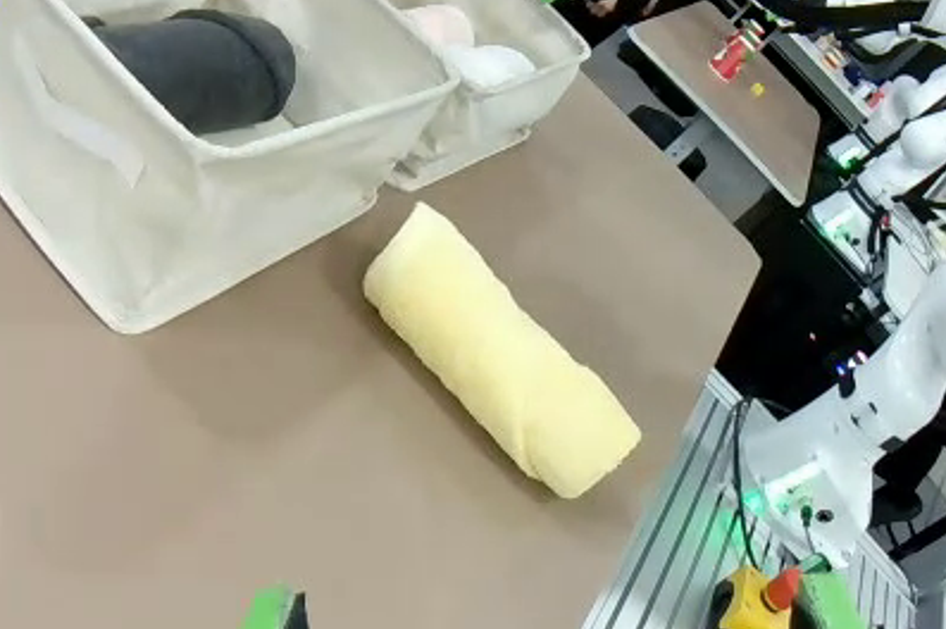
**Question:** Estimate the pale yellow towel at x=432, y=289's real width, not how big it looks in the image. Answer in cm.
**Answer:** Best guess: 7.0cm.

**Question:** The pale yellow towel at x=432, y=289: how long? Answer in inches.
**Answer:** It's about 8.1in long.

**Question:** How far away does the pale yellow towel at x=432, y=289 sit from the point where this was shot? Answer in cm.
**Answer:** I'd estimate 55.7cm.

